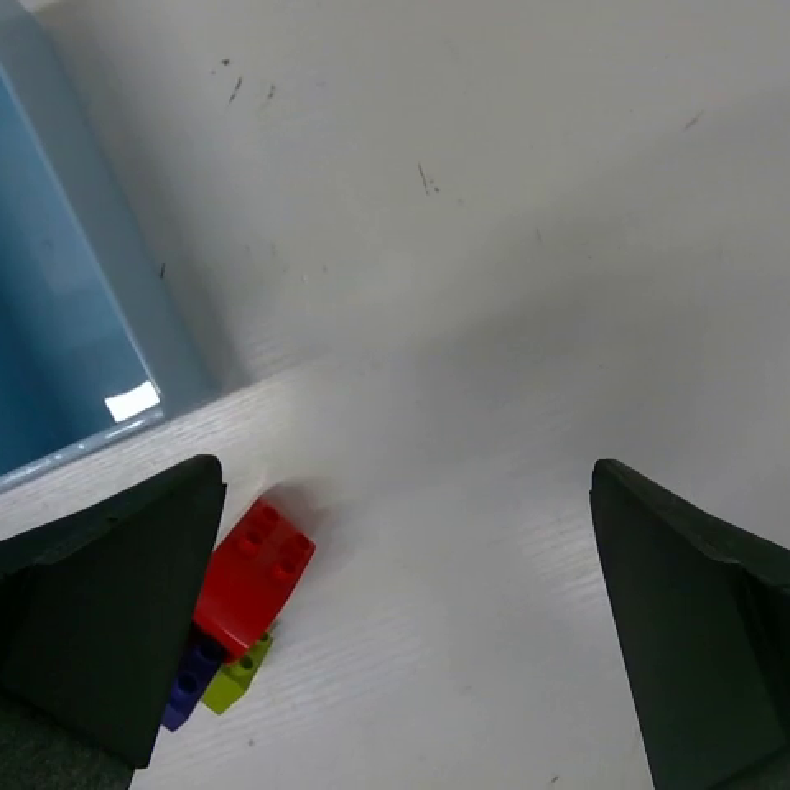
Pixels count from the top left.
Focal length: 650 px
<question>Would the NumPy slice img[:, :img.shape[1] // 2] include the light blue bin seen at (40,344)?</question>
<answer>Yes.</answer>
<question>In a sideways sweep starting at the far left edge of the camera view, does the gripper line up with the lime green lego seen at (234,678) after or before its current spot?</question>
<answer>Before.</answer>
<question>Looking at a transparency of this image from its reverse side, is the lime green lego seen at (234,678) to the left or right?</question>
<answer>Right.</answer>
